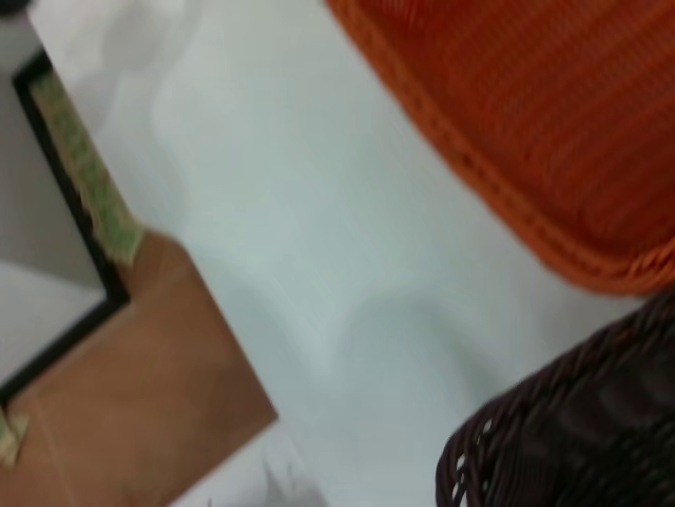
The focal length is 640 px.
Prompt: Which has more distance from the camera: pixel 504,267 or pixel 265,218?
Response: Pixel 265,218.

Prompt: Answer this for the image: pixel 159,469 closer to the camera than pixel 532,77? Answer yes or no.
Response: No.

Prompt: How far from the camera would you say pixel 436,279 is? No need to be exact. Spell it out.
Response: Three hundred sixty-six millimetres.

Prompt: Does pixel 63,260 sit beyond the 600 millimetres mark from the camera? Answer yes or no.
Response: Yes.

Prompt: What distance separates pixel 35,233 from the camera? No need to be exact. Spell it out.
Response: One thousand two hundred seventy-four millimetres.

